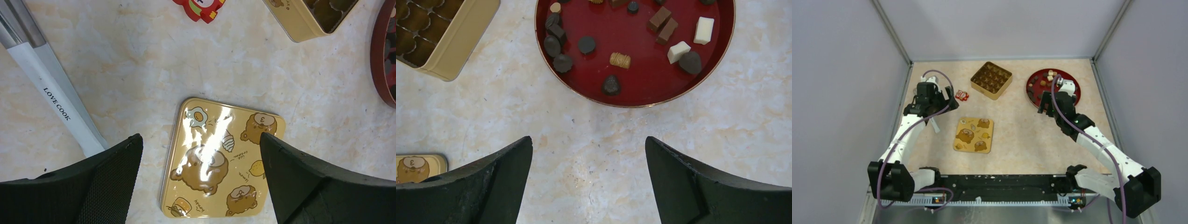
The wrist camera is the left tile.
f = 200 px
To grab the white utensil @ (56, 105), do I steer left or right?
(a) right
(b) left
(b)
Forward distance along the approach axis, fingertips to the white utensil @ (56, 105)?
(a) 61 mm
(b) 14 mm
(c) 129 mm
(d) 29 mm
(a)
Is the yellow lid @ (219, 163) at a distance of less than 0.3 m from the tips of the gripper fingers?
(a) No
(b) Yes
(b)
